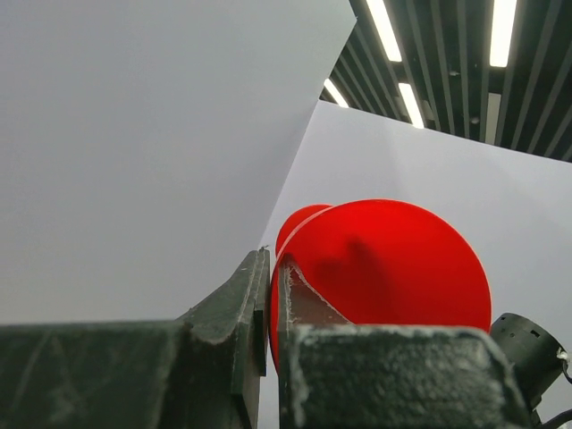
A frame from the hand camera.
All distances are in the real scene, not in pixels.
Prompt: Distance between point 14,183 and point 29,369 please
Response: 0.596 meters

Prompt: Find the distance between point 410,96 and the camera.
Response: 3.141 meters

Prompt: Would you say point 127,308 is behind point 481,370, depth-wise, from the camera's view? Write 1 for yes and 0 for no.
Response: 1

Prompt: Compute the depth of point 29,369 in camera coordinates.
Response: 0.031 meters

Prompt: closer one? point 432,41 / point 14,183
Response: Point 14,183

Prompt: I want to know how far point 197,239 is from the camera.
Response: 0.832 meters

